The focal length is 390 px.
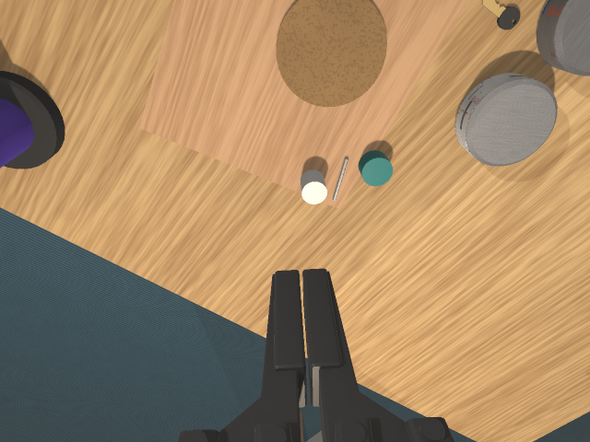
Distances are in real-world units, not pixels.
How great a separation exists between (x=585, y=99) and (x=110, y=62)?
0.463m

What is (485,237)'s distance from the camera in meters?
0.476

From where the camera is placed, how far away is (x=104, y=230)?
1.471 ft

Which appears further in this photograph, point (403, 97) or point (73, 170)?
point (73, 170)

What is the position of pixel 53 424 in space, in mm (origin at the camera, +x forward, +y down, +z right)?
(2022, 1065, -1258)

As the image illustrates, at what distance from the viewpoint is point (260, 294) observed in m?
0.510

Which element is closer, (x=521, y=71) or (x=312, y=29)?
(x=312, y=29)

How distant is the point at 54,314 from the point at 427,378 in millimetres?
1574

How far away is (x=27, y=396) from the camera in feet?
6.200

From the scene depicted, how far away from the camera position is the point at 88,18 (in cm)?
33.5

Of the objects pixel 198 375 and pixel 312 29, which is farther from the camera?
pixel 198 375

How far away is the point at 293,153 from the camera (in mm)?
407

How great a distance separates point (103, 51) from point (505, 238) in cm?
48.4

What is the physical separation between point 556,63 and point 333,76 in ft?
0.656

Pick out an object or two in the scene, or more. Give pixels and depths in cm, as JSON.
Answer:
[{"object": "key", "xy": [502, 14], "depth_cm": 34.3}, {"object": "can", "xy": [506, 119], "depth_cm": 36.1}, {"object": "cap", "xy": [313, 187], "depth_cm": 39.6}, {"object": "coaster", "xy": [331, 50], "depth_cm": 35.2}, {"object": "cylinder", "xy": [375, 168], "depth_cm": 39.8}]

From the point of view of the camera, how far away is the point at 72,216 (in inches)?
17.21

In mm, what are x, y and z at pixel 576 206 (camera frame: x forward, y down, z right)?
(458, -17, 333)

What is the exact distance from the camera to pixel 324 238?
467 mm
